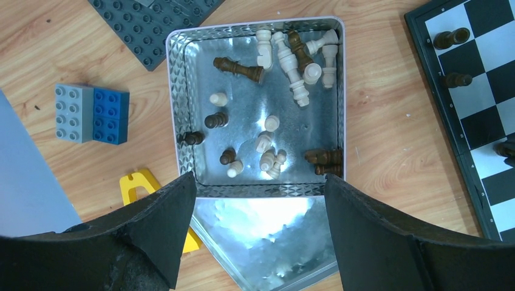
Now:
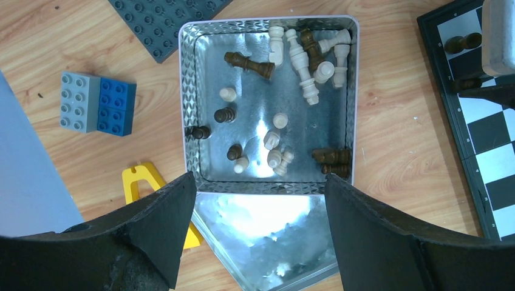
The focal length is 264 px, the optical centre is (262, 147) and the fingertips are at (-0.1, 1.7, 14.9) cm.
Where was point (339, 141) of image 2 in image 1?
[332, 141]
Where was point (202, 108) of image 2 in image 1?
[195, 113]
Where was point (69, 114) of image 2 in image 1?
[64, 125]
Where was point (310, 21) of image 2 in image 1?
[295, 23]
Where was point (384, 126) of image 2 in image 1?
[376, 124]
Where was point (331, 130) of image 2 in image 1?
[323, 131]
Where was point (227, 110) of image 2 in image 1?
[218, 115]
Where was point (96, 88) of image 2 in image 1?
[89, 98]
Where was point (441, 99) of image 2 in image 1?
[432, 95]
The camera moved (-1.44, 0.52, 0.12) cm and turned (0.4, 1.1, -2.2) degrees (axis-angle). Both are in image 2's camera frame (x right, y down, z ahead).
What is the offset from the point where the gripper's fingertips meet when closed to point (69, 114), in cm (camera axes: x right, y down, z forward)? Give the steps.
In image 1: (64, 125)
Lens distortion: small
With the camera's turn undone = (64, 125) rotated by (-0.4, -1.1, 2.2) degrees = (57, 119)
Disparity in x = 57 - 69 = -12 px
Pixels from centre = 57 - 262 = -205 px
Depth = (focal length * move right - pixels from centre * move ahead) / disparity = (264 * (-1.44) - (-205) * 0.12) / (-12) = (-380.16 - (-24.6)) / (-12) = -355.56 / (-12) = 29.6 cm
Right of the camera ~ -21.9 cm
Down from the camera ~ -3.8 cm
Offset = (right, down, depth) - fingertips = (-21.9, -3.8, 29.6) - (-0.1, 1.7, 14.9) = (-21.8, -5.5, 14.7) cm
Between the fingers? no
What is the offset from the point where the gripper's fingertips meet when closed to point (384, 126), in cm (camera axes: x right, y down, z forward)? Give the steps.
In image 1: (376, 124)
Lens distortion: small
With the camera's turn undone = (376, 124) rotated by (-0.4, -1.1, 2.2) degrees = (371, 130)
Disparity in x = 371 - 384 = -13 px
Pixels from centre = 371 - 262 = 109 px
Depth = (focal length * move right - pixels from centre * move ahead) / disparity = (264 * (-1.44) - 109 * 0.12) / (-13) = (-380.16 - 13.08) / (-13) = -393.24 / (-13) = 30.2 cm
Right of the camera ~ 14.1 cm
Down from the camera ~ -2.5 cm
Offset = (right, down, depth) - fingertips = (14.1, -2.5, 30.2) - (-0.1, 1.7, 14.9) = (14.2, -4.2, 15.3) cm
Between the fingers? no
